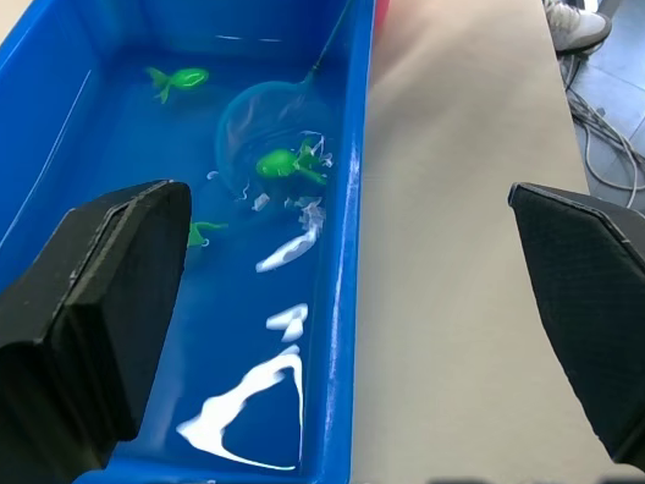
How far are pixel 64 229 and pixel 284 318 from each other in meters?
0.17

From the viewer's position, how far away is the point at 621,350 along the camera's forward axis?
6.8cm

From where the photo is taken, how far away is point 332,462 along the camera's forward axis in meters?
0.16

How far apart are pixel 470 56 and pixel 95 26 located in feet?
0.88

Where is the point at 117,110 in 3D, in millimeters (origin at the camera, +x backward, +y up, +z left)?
(-301, 83, 130)

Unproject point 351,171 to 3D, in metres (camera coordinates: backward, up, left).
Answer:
(-0.212, 0.031, -0.013)

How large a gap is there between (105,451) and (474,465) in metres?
0.19

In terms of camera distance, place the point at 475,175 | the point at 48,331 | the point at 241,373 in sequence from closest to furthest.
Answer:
the point at 48,331 < the point at 241,373 < the point at 475,175

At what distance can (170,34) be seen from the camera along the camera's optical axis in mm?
310

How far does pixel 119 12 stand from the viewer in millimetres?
300

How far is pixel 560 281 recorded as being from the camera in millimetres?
83

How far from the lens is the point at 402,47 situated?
364 mm

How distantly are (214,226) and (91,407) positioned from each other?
19.4cm

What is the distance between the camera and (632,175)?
109.0 cm

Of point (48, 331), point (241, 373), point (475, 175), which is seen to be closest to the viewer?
point (48, 331)

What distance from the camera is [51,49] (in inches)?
10.41

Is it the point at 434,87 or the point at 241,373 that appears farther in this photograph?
the point at 434,87

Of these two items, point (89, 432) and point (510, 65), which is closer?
point (89, 432)

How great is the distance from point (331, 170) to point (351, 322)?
0.376 ft

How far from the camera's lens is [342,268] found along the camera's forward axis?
19.0cm

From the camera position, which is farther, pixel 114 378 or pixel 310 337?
pixel 310 337

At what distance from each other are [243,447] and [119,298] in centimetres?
16.5

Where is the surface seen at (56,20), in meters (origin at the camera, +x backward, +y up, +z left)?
(-0.265, 0.125, 0.150)
